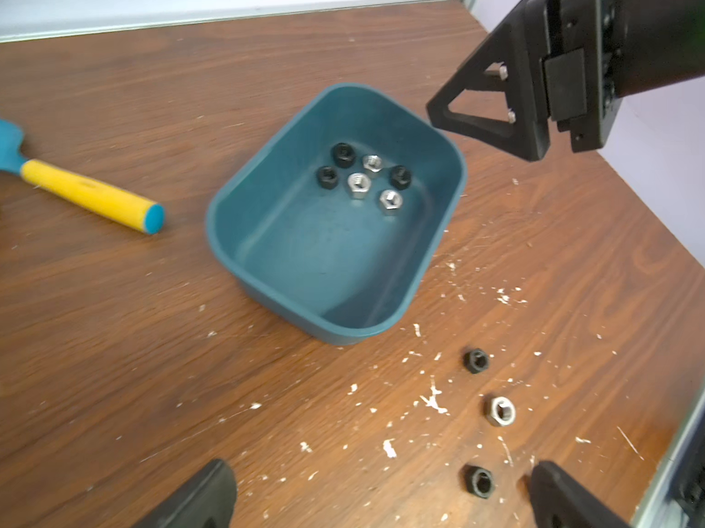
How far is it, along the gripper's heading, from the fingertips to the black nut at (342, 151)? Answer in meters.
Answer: I'd say 0.325 m.
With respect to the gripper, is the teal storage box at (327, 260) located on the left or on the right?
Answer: The answer is left.
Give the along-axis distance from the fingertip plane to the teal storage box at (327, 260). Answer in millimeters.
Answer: Close to 225 mm.
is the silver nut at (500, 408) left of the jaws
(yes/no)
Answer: No.
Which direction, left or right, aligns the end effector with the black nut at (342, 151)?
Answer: Left, as far as I can tell.
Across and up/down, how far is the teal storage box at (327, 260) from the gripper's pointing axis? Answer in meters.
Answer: The gripper should go 0.050 m left and 0.024 m down.
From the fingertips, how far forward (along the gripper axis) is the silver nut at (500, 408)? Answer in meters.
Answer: Approximately 0.156 m.
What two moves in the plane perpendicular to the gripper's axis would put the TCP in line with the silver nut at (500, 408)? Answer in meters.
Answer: To center the silver nut at (500, 408) on the tool axis, the gripper moves 0.118 m right and 0.139 m down.
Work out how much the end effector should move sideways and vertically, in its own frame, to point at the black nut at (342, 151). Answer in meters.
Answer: To line the gripper up with the black nut at (342, 151) in its own frame, it should move 0.041 m left and 0.063 m up.
